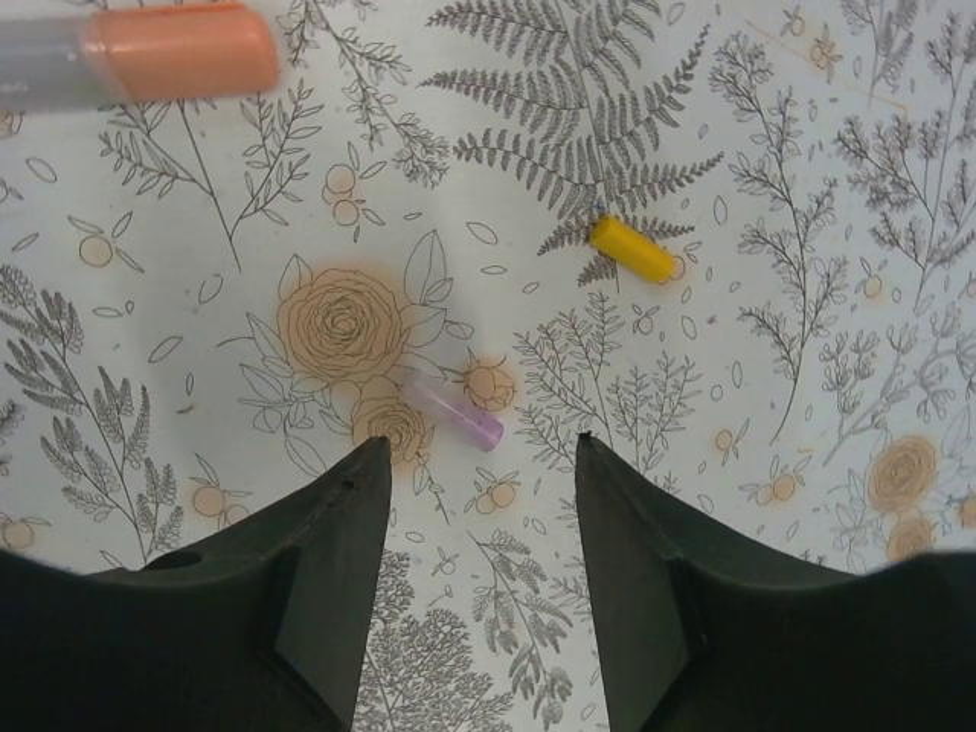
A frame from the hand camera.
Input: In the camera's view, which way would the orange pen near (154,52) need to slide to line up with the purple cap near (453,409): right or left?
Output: Right.
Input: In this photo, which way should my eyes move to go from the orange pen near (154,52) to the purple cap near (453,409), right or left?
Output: Right.
